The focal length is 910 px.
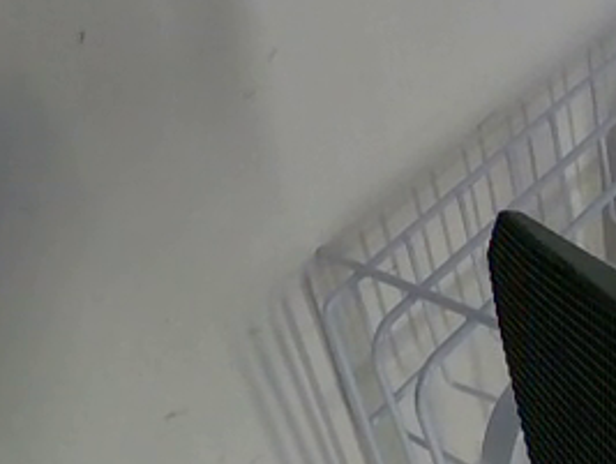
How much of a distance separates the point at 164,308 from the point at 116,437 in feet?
0.151

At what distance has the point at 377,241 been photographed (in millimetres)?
360

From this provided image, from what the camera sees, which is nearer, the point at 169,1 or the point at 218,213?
the point at 169,1

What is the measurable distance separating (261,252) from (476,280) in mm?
129

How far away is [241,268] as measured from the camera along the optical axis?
318 mm

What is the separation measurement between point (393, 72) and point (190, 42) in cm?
9.2

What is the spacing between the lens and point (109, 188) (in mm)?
271

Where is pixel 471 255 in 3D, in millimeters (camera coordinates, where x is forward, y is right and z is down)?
(402, 71, 9)

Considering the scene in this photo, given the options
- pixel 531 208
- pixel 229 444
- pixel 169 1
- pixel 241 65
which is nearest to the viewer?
pixel 169 1

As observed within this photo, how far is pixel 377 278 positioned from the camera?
1.156ft

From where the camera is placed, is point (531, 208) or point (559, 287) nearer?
point (559, 287)

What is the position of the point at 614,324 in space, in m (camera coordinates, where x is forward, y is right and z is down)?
(0.100, 0.033, 0.010)

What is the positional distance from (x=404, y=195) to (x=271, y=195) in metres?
0.069

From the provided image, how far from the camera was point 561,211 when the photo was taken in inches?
17.22

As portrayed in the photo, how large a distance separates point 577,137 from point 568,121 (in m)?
0.013

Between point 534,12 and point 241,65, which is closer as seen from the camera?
point 241,65

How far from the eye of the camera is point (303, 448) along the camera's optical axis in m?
0.372

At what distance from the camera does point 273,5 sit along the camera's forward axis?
0.287 m

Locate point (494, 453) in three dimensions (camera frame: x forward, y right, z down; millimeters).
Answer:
(273, 54, 63)

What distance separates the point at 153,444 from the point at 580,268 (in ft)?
0.757

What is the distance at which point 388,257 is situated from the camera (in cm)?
36.8

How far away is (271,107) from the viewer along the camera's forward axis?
30.1cm

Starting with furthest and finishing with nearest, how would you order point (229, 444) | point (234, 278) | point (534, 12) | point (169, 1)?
point (534, 12), point (229, 444), point (234, 278), point (169, 1)
